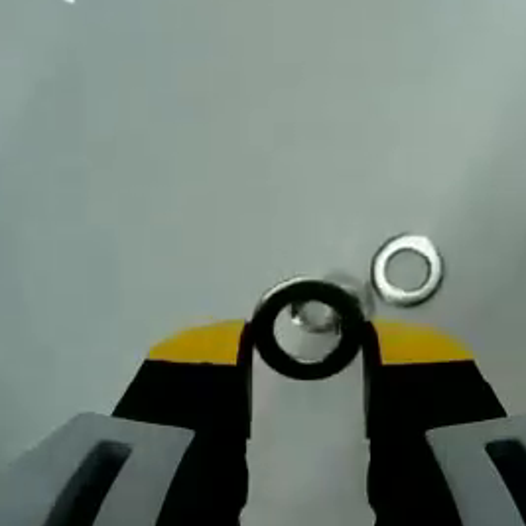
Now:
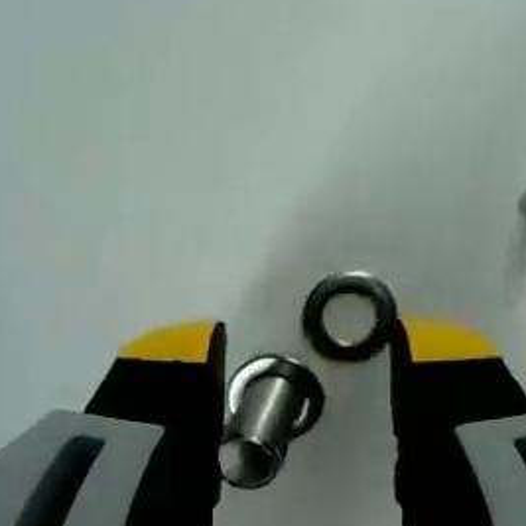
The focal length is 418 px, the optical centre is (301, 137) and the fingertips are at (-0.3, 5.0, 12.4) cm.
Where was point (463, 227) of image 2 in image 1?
[493, 206]
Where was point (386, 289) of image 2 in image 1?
[437, 250]
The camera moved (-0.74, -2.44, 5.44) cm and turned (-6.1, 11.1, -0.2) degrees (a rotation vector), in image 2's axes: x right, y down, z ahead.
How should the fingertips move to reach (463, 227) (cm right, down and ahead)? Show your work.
Same point in image 1: (493, 206)
Lens distortion: noticeable, but triangulation still works here
Corrected for the turn = (493, 206) rotated by (6.1, -11.1, 0.2) degrees = (400, 158)
Shift in y = 158 - 227 = -69 px
Pixels from centre = 158 - 137 = 21 px
Depth = (focal length × move down - pixels from centre × move ahead) / shift = (418 × (-2.44) - 21 × 5.44) / (-69) = (-1019.92 - 114.24) / (-69) = -1134.16 / (-69) = 16.4 cm
Right of the camera ≈ 6.9 cm
Down from the camera ≈ 3.8 cm
Offset = (right, down, depth) - fingertips = (6.9, 3.8, 16.4) - (-0.3, 5.0, 12.4) = (7.2, -1.2, 4.0) cm
Between the fingers? no
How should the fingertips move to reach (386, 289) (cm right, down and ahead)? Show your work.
Same point in image 1: (437, 250)
Lens distortion: noticeable, but triangulation still works here
Corrected for the turn = (437, 250) rotated by (6.1, -11.1, 0.2) degrees = (349, 200)
Shift in y = 200 - 289 = -89 px
Pixels from centre = 200 - 137 = 63 px
Depth = (focal length × move down - pixels from centre × move ahead) / shift = (418 × (-2.44) - 63 × 5.44) / (-89) = (-1019.92 - 342.72) / (-89) = -1362.64 / (-89) = 15.3 cm
Right of the camera ≈ 3.3 cm
Down from the camera ≈ 5.9 cm
Offset = (right, down, depth) - fingertips = (3.3, 5.9, 15.3) - (-0.3, 5.0, 12.4) = (3.6, 0.9, 2.9) cm
Between the fingers? no
